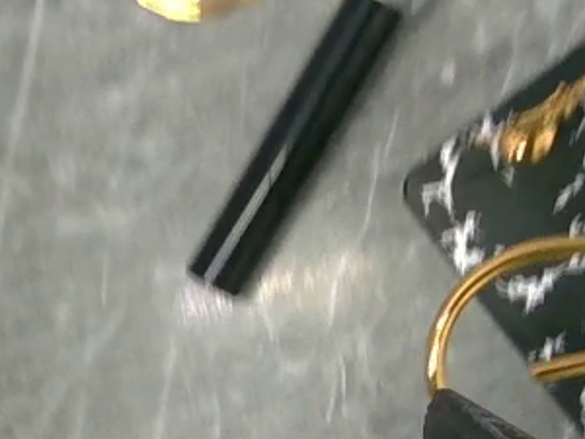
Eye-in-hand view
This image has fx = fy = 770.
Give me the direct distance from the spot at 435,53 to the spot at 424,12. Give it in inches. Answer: The distance is about 1.0 in.
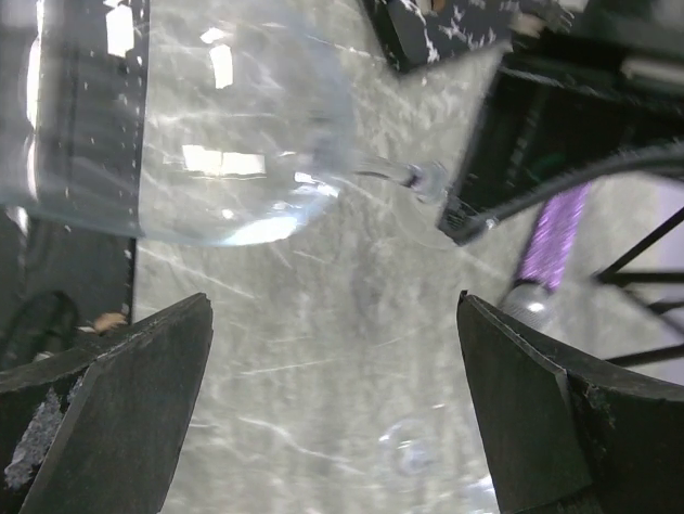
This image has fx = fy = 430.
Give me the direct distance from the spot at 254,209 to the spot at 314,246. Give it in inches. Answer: The distance is about 2.4 in.
